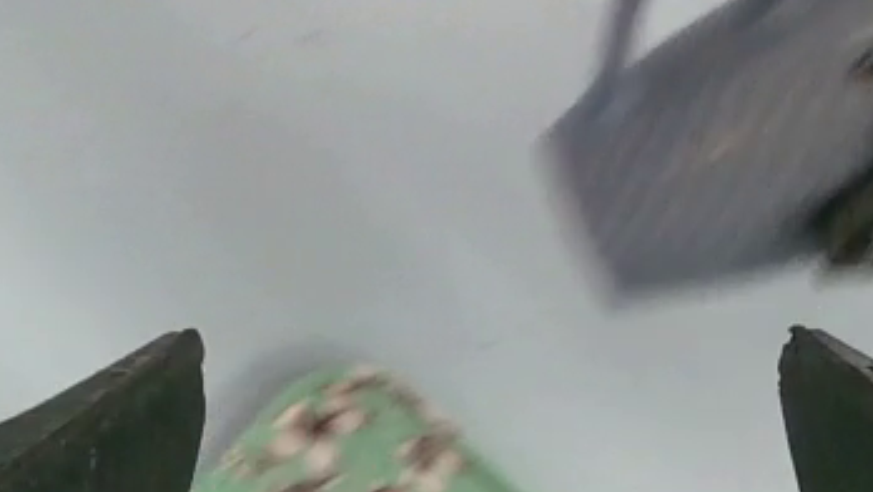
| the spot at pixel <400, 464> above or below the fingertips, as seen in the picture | Below. |
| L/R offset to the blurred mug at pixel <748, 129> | Right 5 cm. |
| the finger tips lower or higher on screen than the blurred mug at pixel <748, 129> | Lower. |
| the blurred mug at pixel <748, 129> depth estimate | 20 cm. |
